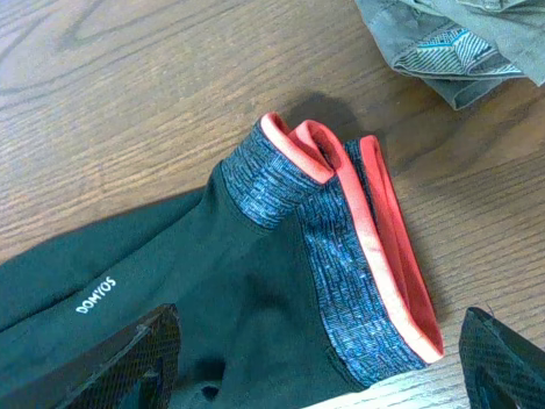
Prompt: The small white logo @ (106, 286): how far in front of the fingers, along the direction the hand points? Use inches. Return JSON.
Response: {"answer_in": 5.1}

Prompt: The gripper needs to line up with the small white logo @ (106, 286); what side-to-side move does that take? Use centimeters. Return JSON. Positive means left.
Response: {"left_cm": 14.3}

